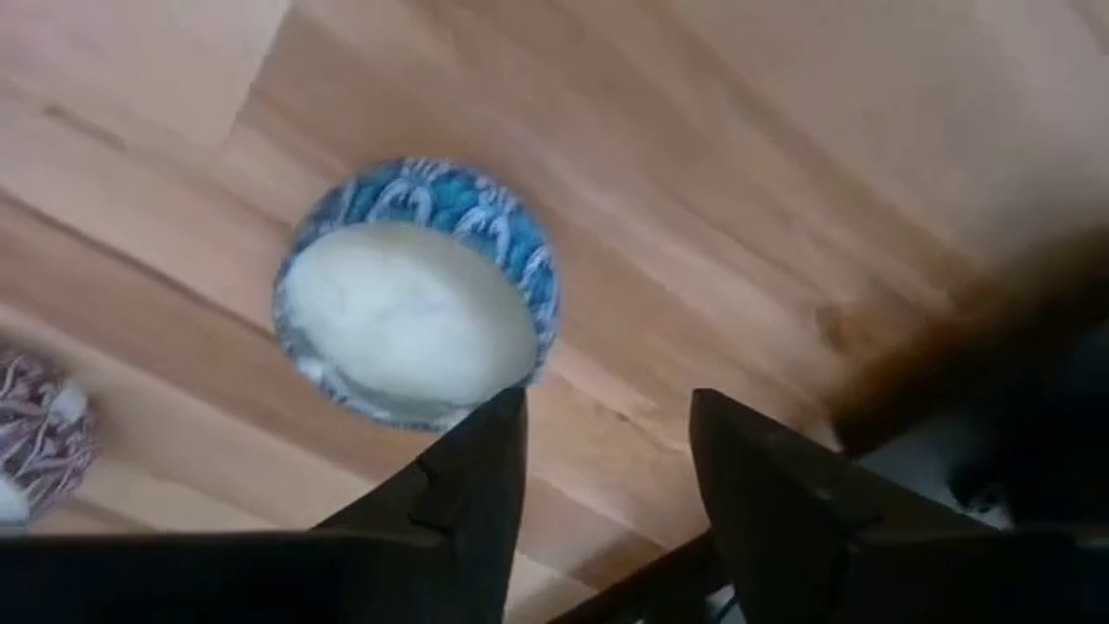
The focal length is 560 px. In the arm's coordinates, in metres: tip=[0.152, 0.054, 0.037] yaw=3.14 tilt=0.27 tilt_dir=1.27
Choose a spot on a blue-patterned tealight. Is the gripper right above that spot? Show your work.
Blue-patterned tealight: pixel (416, 292)
Spot straight below the gripper: (621, 252)
Gap right in the picture: about -0.047 m
Gap up in the picture: about 0.009 m, after correcting for the viewing angle (in raw pixels, the point is below the landing spot)
Picture right, in the arm's axes = (cos(yaw), sin(yaw)) = (cos(3.14), sin(3.14)) = (-1.000, 0.002)
Picture up, in the arm's axes = (-sin(yaw), cos(yaw)) = (-0.002, -1.000)
Move = gap right * picture right + gap up * picture up = -0.047 * (-1.000, 0.002) + 0.009 * (-0.002, -1.000) = (0.047, -0.009) m
New position = tip + move = (0.152, 0.054) + (0.047, -0.009) = (0.199, 0.045) m
Distance to move = sqrt(0.047^2 + (-0.009)^2) = 0.048 m
Lined up (within 0.02 m)? 0.048 >= 0.02, so no
